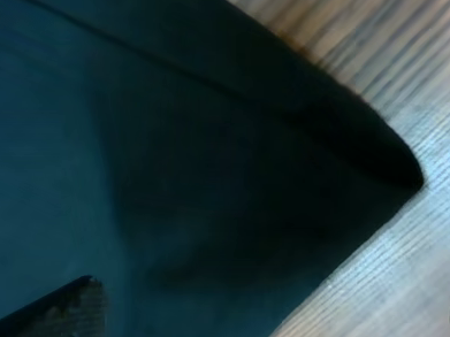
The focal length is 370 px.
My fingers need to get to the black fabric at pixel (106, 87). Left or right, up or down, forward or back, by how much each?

5.7 centimetres to the left, 4.2 centimetres up, 4.9 centimetres forward.

